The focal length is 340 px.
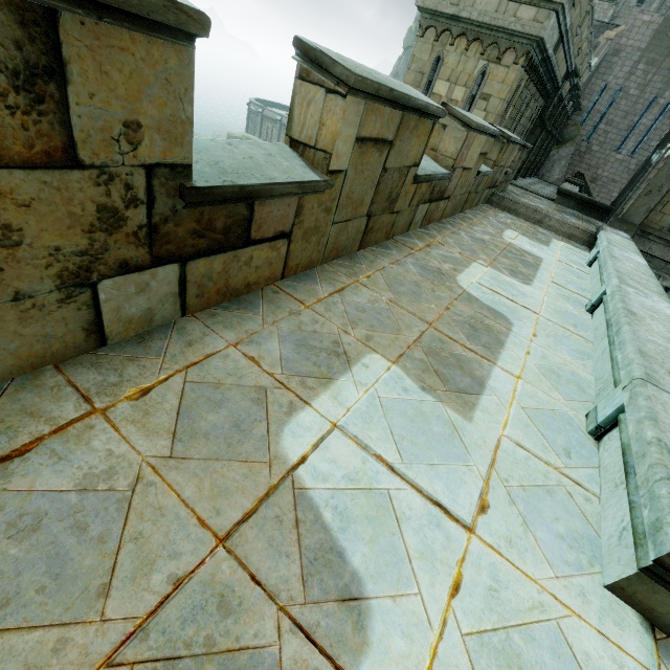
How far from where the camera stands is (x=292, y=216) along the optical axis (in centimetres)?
302

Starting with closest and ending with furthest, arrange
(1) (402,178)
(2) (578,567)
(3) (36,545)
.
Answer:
(3) (36,545)
(2) (578,567)
(1) (402,178)

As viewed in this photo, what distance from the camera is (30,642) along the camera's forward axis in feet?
3.73

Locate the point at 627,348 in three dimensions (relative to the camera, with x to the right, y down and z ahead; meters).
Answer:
(2.72, 0.12, 3.12)

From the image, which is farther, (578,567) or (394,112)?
(394,112)

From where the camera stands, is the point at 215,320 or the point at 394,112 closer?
the point at 215,320

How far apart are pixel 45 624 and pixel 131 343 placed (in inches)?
58.4

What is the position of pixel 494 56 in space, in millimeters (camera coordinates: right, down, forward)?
(4781, -8354, 10031)

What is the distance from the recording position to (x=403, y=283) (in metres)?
4.17

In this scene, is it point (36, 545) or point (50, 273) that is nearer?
point (36, 545)

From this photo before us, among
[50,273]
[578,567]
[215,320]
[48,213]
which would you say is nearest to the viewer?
[48,213]

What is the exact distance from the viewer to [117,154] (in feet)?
5.40

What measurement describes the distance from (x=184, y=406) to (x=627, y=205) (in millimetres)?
13491

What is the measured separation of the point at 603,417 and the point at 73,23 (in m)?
4.01

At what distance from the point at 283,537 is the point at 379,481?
2.12 ft

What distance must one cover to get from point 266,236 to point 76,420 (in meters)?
1.88

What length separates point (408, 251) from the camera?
515 centimetres

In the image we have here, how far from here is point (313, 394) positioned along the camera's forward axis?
2.36 metres

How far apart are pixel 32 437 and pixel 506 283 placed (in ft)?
18.5

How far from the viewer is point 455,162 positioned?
19.5ft

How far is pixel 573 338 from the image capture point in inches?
171

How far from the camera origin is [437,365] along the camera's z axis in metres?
3.05

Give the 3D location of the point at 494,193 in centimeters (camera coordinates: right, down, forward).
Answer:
(491, -436, 1030)
